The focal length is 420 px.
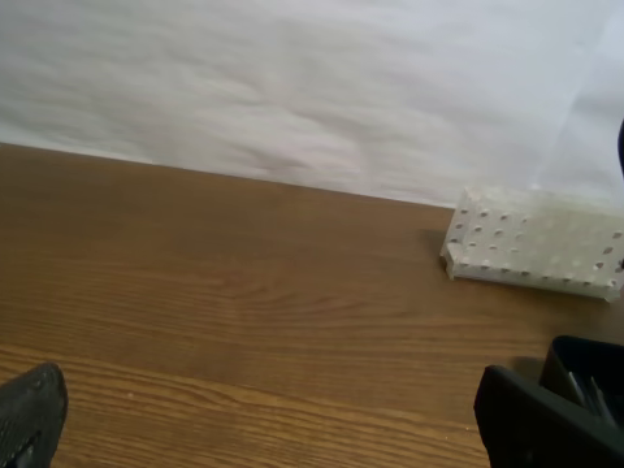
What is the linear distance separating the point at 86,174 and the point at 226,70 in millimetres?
246

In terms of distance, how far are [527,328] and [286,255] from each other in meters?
0.244

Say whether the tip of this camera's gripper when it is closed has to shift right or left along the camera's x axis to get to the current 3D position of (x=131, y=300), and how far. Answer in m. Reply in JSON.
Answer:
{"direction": "left", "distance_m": 0.151}

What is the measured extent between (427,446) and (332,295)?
0.162 metres

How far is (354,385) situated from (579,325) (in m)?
0.256

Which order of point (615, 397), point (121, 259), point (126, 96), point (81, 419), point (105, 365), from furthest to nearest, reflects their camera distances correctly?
point (126, 96), point (121, 259), point (615, 397), point (105, 365), point (81, 419)

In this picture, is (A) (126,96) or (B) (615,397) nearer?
(B) (615,397)

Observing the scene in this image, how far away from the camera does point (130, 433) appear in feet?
0.840

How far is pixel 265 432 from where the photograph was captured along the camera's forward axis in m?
0.275

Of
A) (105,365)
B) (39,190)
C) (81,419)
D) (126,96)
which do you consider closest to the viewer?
(81,419)

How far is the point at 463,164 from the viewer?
2.010 ft

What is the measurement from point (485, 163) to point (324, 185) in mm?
225

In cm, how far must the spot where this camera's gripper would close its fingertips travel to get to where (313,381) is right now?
23.7

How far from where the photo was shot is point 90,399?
27.1 cm

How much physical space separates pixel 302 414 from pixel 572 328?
29.4cm

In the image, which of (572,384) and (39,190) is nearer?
(572,384)

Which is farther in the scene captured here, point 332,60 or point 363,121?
point 363,121

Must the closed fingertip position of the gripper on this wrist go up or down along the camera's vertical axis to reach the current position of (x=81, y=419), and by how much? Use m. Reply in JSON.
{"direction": "down", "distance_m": 0.085}

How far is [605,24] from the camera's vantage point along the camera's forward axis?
529 millimetres

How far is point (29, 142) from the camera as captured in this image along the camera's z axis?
621mm

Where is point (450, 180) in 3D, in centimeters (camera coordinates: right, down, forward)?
(19.5, -7.7, 62.4)

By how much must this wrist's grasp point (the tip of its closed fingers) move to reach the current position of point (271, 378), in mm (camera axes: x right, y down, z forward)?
(-21, 73, 218)

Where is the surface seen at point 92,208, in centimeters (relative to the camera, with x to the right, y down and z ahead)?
(-26.8, -3.1, 49.0)

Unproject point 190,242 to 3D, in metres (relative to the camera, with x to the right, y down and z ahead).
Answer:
(-0.136, 0.009, 0.459)

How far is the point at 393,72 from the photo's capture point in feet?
1.823

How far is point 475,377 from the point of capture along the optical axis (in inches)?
13.87

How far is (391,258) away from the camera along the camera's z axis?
49.6 cm
